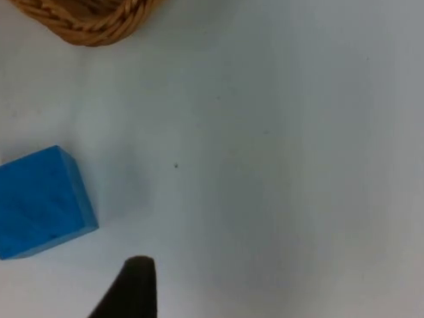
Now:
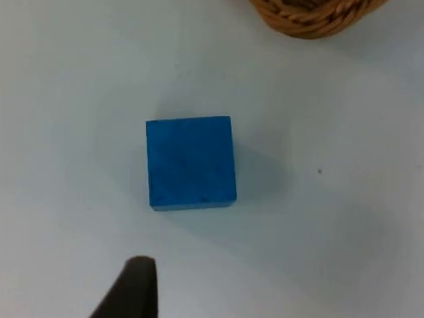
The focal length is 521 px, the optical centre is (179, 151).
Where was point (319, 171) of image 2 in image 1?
[176, 166]
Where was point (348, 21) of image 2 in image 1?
[140, 16]
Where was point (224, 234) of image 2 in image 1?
[100, 258]
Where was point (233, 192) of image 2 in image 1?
[80, 219]
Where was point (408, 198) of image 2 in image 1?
[265, 166]
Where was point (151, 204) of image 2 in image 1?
[0, 258]
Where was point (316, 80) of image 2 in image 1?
[148, 78]
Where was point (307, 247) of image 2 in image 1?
[185, 244]
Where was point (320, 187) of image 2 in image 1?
[181, 182]
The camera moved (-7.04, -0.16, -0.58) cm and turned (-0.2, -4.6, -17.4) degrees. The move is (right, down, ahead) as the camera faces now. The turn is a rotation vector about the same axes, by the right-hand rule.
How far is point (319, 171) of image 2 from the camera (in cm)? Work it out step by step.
Match in image 1: (176, 166)
Lens distortion: small
With the camera's turn undone = (176, 166) rotated by (0.2, 4.6, 17.4) degrees = (213, 169)
Disparity in x = 213 − 319 = -106 px
Pixels from centre = 213 − 179 = 34 px
Depth = (focal length × move right − pixels from centre × move ahead) ÷ disparity = (521 × (-7.04) − 34 × (-0.58)) ÷ (-106) = (-3667.84 − (-19.72)) ÷ (-106) = -3648.12 ÷ (-106) = 34.4 cm
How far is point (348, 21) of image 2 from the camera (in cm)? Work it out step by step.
Match in image 1: (140, 16)
Lens distortion: small
With the camera's turn undone = (140, 16) rotated by (0.2, 4.6, 17.4) degrees = (224, 15)
Disparity in x = 224 − 348 = -124 px
Pixels from centre = 224 − 179 = 45 px
Depth = (focal length × move right − pixels from centre × move ahead) ÷ disparity = (521 × (-7.04) − 45 × (-0.58)) ÷ (-124) = (-3667.84 − (-26.1)) ÷ (-124) = -3641.74 ÷ (-124) = 29.4 cm
